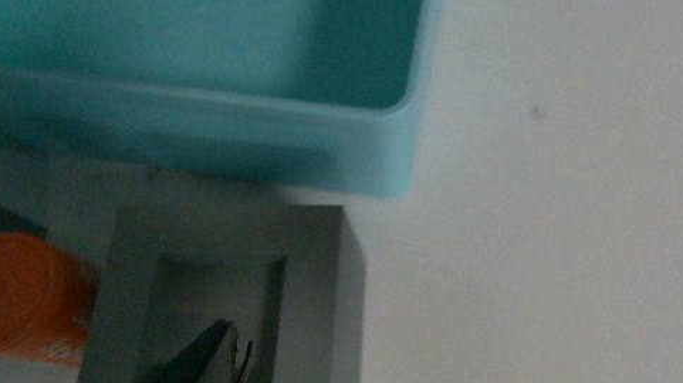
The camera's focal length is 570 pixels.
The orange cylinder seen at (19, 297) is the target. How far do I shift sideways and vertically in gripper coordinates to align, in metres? left: 0.149 / down: 0.067
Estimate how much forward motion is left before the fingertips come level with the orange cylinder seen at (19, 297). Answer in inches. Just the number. 3.4
